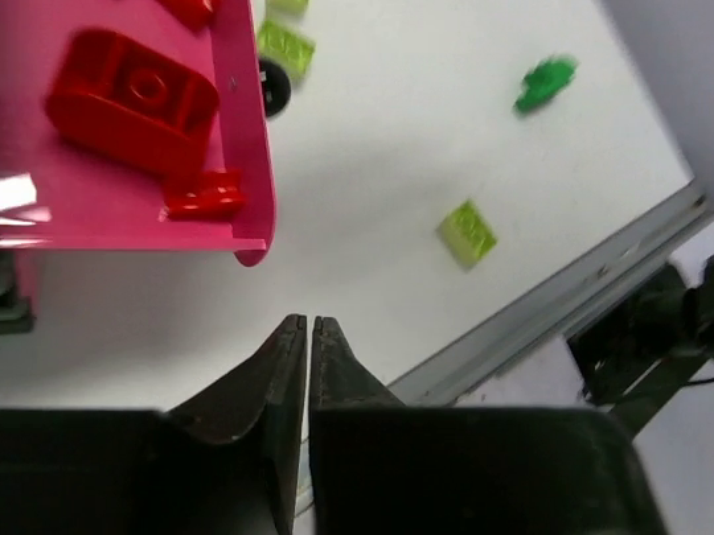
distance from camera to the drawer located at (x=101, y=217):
8 inches
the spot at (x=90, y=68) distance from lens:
8 inches
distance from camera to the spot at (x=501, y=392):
17 inches
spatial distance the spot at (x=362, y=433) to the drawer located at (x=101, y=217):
8 inches
